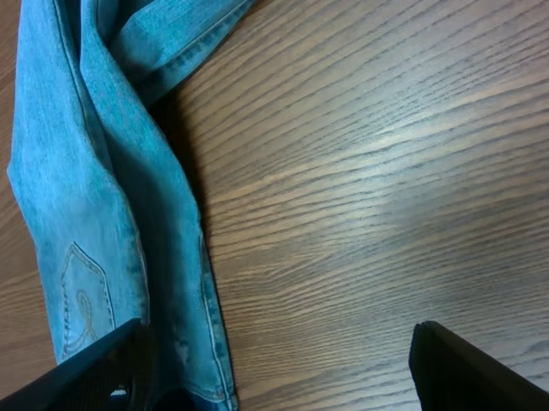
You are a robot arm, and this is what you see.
Question: In which lateral direction, left or right, does the denim sit relative to the gripper?
Answer: left

Question: Tell me how far into the scene the denim sits, measured from the camera. Measure in mm.
Answer: 248 millimeters

Question: In the eye-in-hand camera, how far vertically is the denim from the gripper's approach line in mm?
Answer: 62 millimeters up

